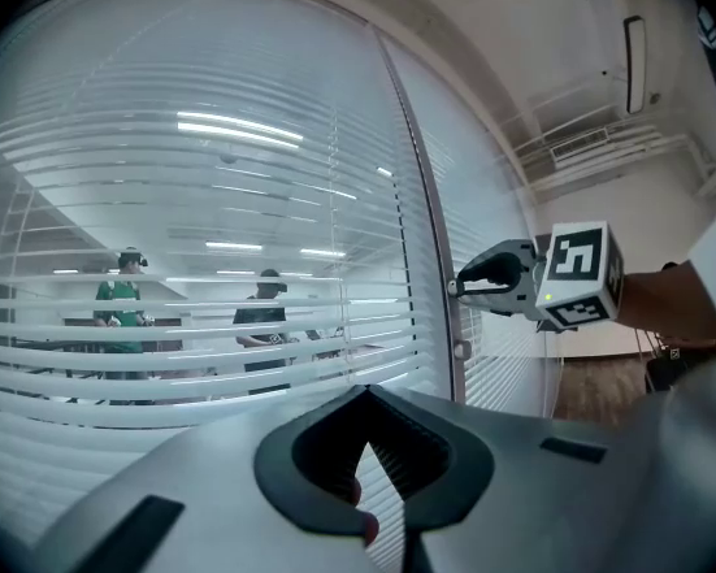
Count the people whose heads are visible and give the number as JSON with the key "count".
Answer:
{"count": 2}
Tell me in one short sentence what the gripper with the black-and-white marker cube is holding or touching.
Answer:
It is touching a small round metal fitting on the edge of the door.
is the surface at column 460, row 393 further away than 0.1 metres from cam
Answer:
yep
For this image, determine the depth of the surface at column 324, row 244. Reply in plain English.
Answer:
It's about 0.210 metres away.
Okay, the surface at column 256, row 270 versus the small round fitting at column 463, row 351: which one's closer to the camera? Reply in plain English.
Answer:
the surface at column 256, row 270
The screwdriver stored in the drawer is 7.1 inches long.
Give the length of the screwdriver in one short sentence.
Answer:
The screwdriver is 7.1 inches long.
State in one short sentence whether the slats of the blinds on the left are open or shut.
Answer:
The slats of the blinds are open.
the surface at column 452, row 369 further from lens than the surface at column 445, row 192
Answer:
nope
